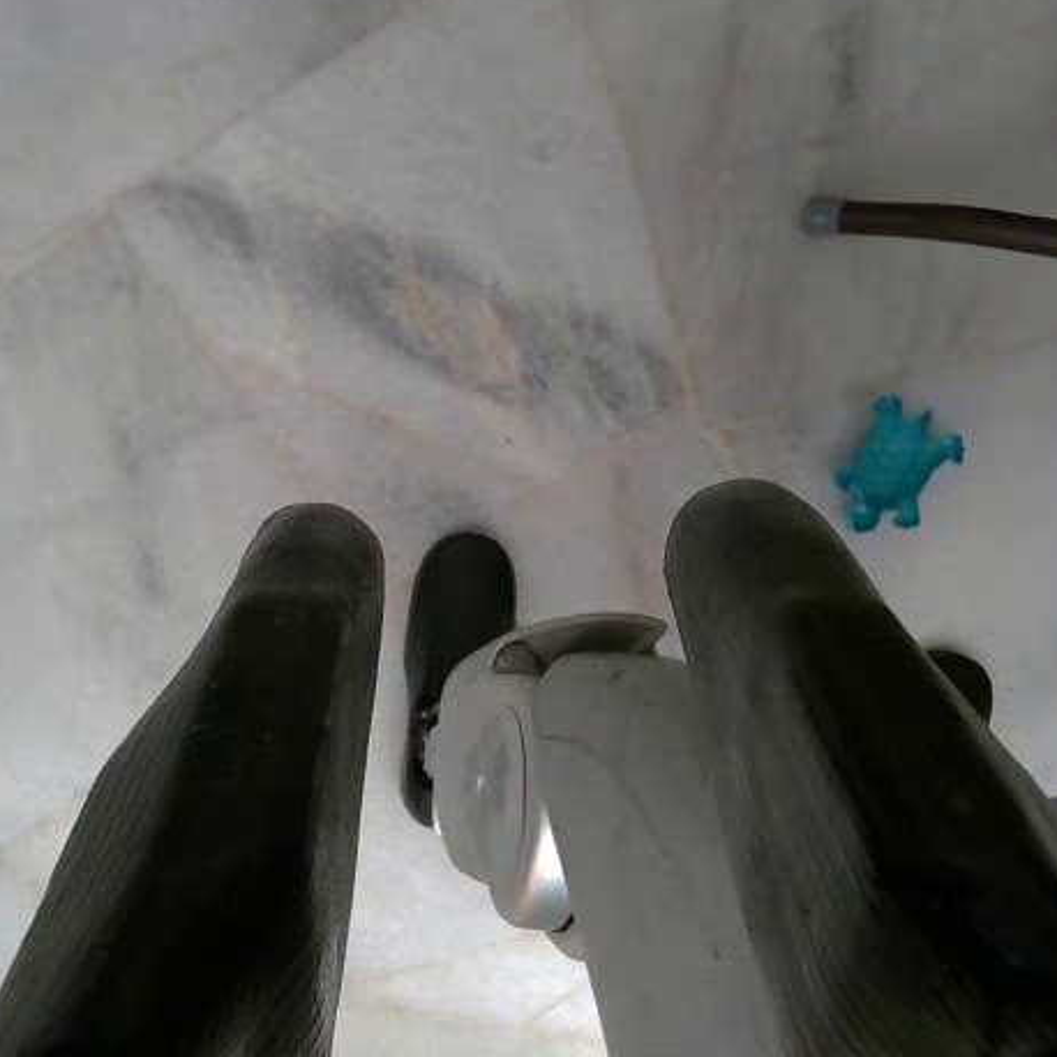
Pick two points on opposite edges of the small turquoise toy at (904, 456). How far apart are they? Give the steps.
Physical size ≈ 9.3 cm
Endpoints: (865, 530), (928, 412)
Size in pixels = √((928 - 865)² + (530 - 412)²) = 134 px
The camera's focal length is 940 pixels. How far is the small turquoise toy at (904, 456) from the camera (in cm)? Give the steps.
Depth = focal length × physical size / size in pixels = 940 × 9.3 / 134 = 65.2 cm
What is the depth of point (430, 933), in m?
0.646
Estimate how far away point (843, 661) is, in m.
0.070
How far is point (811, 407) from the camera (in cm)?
64.3
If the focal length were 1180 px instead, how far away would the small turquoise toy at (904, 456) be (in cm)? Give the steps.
Depth = focal length × physical size / size in pixels = 1180 × 9.3 / 134 = 81.9 cm
